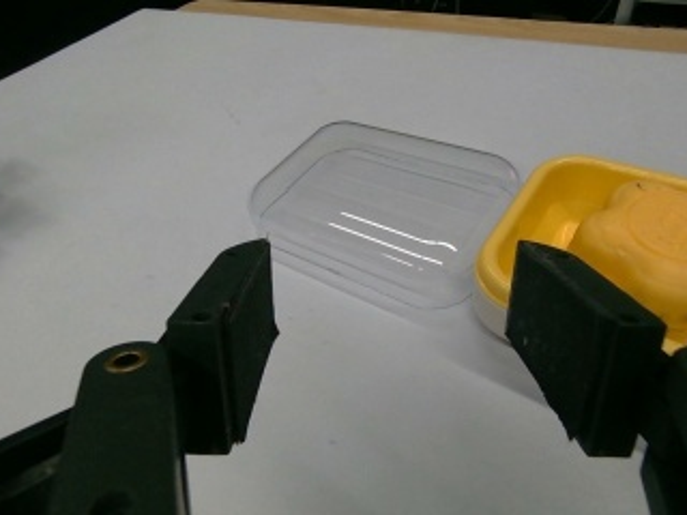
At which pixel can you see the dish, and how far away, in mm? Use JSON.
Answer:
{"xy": [544, 187], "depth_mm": 207}

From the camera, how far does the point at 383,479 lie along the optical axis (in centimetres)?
16.4

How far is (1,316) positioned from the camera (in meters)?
0.252

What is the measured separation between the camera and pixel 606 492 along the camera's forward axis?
0.494 feet

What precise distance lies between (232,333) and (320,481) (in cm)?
11.6

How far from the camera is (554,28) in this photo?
401mm

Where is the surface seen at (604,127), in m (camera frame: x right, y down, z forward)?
(0.160, -0.079, 0.281)

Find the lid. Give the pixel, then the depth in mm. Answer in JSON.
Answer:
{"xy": [385, 215], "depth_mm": 258}

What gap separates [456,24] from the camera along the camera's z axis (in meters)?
0.436

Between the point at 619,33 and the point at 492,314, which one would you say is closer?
the point at 492,314

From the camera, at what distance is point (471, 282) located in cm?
21.7

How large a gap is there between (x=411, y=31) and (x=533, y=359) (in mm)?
402

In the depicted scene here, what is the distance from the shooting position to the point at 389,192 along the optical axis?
27.1 centimetres

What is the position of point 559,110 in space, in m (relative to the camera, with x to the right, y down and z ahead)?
(0.141, -0.096, 0.302)

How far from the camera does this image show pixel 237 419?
0.076 meters

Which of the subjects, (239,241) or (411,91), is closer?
(239,241)

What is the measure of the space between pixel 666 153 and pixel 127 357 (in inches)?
11.54

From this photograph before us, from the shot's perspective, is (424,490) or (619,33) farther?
(619,33)

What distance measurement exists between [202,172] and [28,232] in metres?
0.116
